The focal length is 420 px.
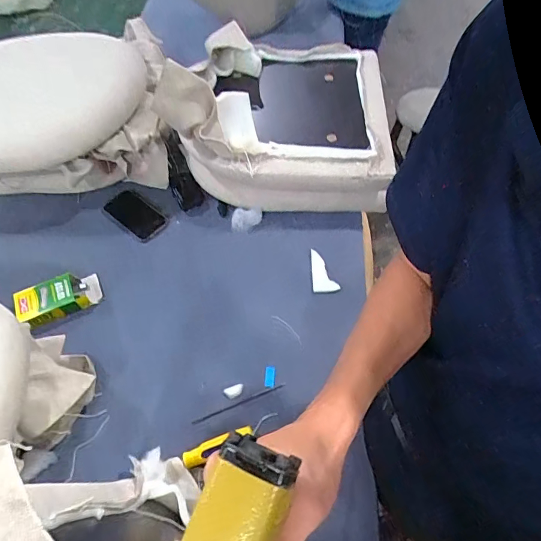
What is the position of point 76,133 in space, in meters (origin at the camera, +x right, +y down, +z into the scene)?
(-0.592, -0.419, 1.302)

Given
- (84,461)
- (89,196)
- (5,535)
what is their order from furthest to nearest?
(89,196) → (84,461) → (5,535)

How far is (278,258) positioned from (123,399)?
1.298ft

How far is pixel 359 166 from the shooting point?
817 millimetres

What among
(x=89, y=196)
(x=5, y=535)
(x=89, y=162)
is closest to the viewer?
(x=5, y=535)

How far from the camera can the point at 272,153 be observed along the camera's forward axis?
827mm

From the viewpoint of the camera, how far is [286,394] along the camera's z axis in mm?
722

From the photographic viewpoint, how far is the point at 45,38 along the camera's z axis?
89.2 cm

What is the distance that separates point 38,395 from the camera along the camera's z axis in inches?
23.22

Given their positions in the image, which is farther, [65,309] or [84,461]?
[65,309]

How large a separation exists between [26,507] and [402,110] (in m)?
1.629

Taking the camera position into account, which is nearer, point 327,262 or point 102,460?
point 102,460

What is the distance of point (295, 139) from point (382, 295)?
0.588m

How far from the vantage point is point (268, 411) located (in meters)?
0.706

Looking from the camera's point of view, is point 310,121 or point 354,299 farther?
point 310,121

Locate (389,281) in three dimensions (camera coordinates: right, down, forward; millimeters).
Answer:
(123, 11, 435)

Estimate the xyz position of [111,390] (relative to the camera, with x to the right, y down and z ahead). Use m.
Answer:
(-0.275, 0.208, 0.734)

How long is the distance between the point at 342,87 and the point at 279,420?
73.1 cm

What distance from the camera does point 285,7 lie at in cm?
118.0

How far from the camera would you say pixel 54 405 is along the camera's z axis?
1.963ft

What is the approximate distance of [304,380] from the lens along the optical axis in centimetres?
73.8

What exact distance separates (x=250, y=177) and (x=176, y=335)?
0.338 meters

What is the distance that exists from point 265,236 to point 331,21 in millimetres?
781
